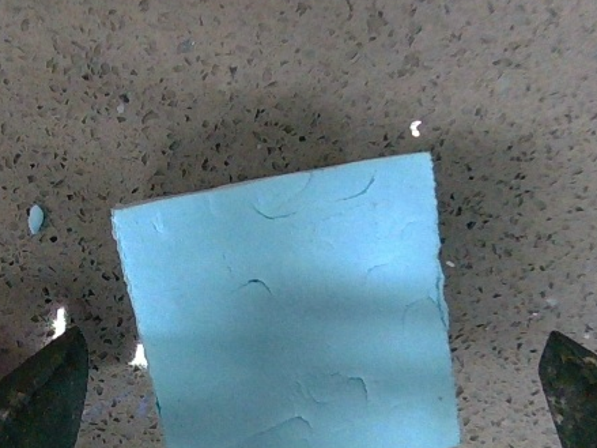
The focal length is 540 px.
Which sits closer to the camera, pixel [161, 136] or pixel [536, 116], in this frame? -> pixel [161, 136]
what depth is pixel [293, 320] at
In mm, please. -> 99
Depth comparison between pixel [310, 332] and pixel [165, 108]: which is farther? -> pixel [165, 108]
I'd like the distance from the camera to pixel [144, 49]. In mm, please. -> 148
